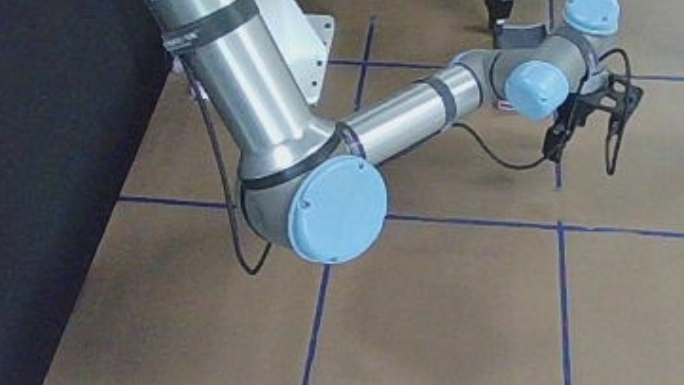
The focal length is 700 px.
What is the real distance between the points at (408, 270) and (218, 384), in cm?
35.1
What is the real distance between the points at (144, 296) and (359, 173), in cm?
60.8
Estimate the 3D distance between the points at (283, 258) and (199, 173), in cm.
25.2
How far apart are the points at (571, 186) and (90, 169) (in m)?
0.923
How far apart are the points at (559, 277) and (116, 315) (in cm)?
72.9
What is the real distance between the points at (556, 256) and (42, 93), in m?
0.890
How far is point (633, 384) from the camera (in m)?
1.068
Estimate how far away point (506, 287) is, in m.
1.167
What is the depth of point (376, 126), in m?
0.924
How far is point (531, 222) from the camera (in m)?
1.243
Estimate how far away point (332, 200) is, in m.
0.708
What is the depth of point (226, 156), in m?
1.329
